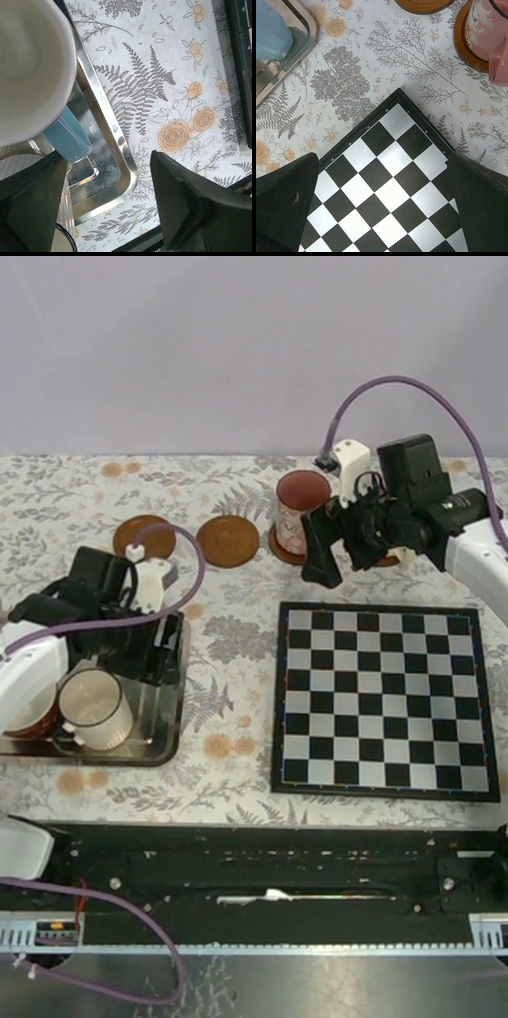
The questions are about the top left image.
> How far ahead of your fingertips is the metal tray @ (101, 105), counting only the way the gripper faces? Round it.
Roughly 8 cm.
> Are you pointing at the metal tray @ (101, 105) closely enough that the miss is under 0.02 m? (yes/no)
no
